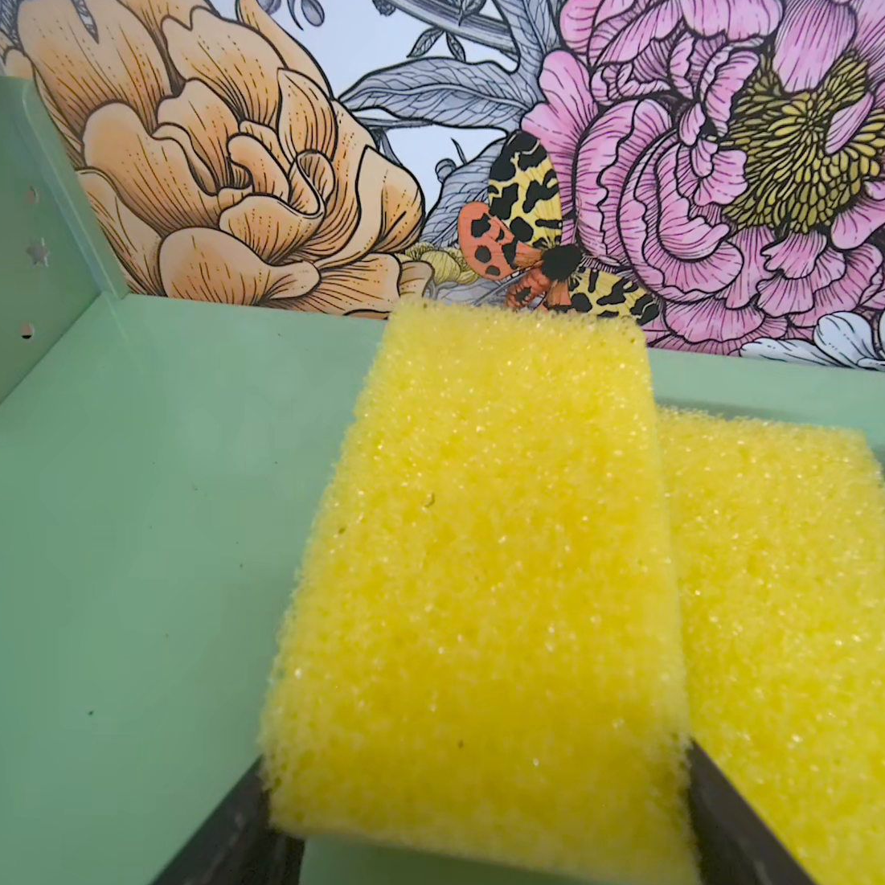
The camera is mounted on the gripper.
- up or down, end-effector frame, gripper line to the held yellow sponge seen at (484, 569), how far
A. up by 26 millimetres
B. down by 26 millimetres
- A
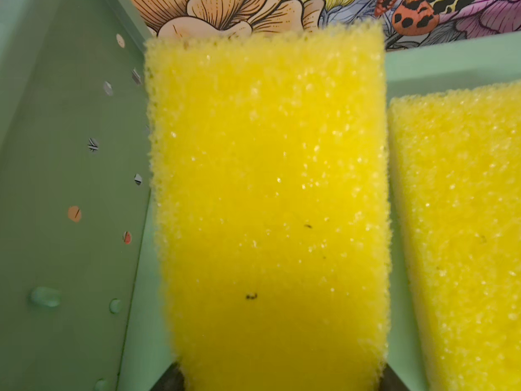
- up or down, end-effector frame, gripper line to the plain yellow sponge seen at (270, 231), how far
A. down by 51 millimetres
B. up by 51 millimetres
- B
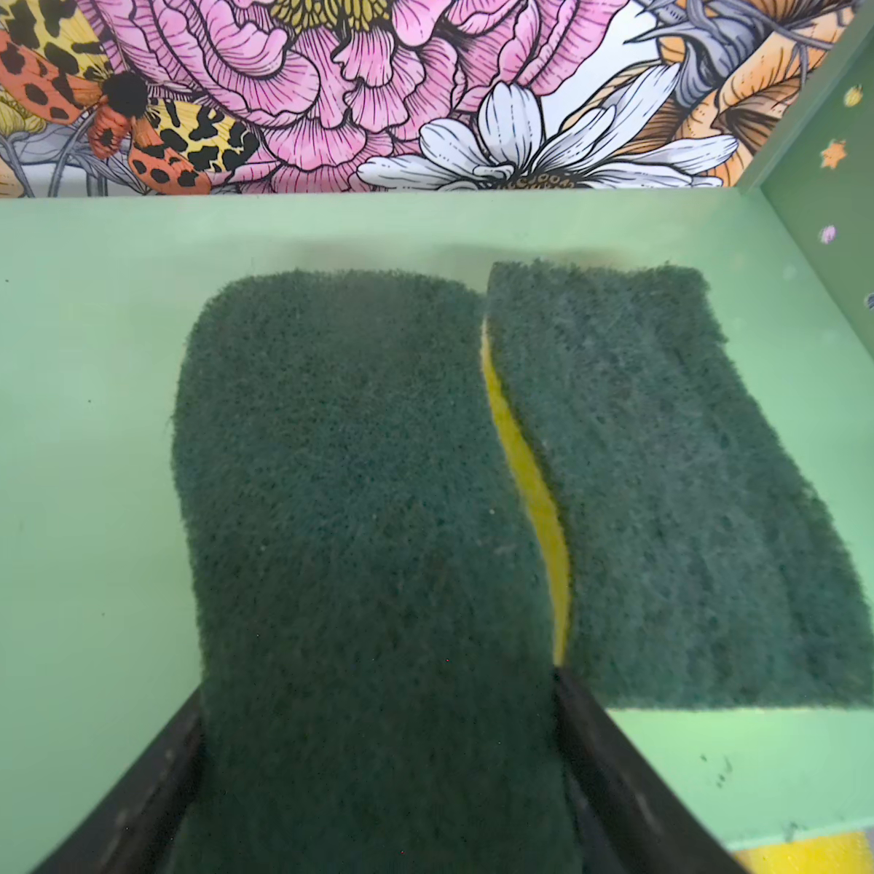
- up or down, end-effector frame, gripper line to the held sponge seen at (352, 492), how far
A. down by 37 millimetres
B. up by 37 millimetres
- B
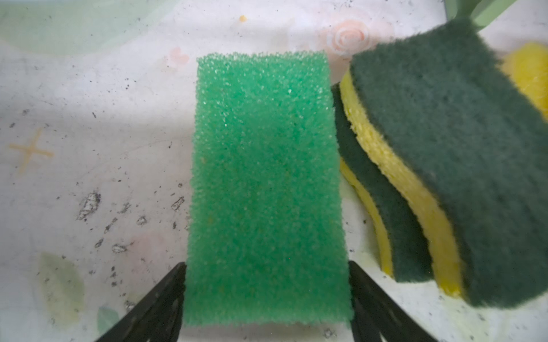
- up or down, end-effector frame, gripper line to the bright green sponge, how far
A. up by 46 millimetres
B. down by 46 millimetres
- A
